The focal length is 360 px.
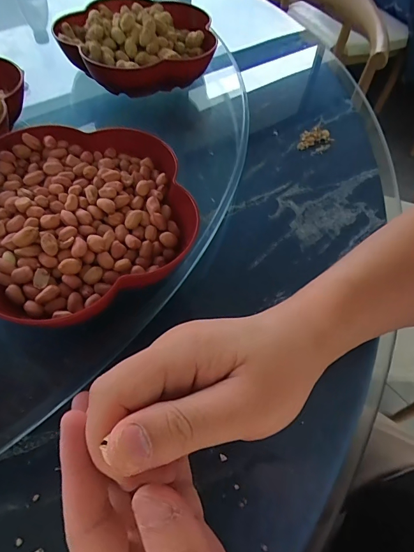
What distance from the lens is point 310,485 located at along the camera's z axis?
23.8 cm

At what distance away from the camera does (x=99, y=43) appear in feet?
1.354

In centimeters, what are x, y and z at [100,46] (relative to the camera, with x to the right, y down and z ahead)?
(-11.6, -24.9, 39.3)

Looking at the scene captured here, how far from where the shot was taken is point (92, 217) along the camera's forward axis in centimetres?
26.8

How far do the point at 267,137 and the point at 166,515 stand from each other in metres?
0.405

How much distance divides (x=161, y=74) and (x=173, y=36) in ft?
0.218

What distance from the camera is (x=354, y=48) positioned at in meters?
1.308

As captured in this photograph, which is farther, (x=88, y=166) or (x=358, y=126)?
(x=358, y=126)

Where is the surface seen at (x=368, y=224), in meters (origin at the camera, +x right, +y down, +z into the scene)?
(0.164, -0.052, 0.372)

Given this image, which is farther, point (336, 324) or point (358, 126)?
point (358, 126)

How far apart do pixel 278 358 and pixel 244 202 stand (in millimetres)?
235

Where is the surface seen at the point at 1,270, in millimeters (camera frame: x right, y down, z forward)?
(-139, -4, 245)

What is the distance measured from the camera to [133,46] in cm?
39.8

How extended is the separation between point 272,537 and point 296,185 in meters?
0.316

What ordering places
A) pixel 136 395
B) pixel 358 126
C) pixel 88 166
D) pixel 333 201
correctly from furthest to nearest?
pixel 358 126, pixel 333 201, pixel 88 166, pixel 136 395

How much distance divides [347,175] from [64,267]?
326mm

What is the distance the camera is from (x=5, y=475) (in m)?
0.228

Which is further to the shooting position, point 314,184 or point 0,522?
point 314,184

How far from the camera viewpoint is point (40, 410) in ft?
0.728

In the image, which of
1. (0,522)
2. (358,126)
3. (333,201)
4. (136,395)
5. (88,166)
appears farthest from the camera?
(358,126)

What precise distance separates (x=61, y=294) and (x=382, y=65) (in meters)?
0.821

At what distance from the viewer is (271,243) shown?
348mm

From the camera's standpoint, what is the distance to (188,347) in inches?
6.62
